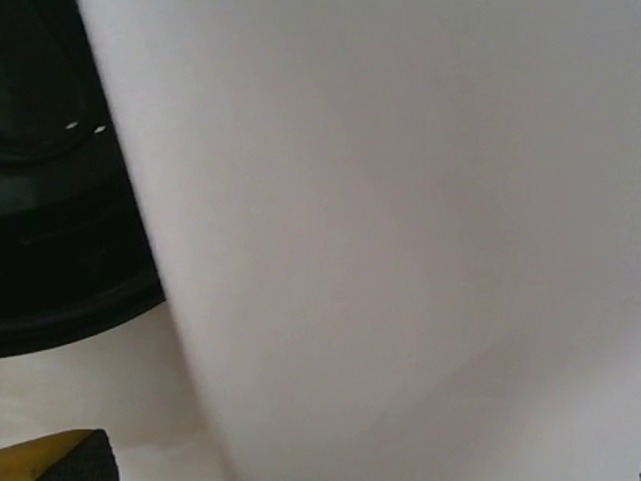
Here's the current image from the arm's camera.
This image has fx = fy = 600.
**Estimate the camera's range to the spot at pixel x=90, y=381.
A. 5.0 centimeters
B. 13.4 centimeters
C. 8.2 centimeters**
B.

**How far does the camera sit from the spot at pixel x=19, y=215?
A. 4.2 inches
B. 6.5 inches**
A.

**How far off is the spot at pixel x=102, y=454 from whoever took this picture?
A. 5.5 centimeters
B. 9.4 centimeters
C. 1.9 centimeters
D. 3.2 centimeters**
B.

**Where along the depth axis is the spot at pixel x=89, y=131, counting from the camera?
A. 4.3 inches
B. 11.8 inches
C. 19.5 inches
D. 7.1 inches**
A.

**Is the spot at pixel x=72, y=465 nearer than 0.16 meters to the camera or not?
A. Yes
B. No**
A.

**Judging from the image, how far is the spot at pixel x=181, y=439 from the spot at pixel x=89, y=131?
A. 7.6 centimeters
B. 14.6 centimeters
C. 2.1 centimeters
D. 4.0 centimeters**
A.

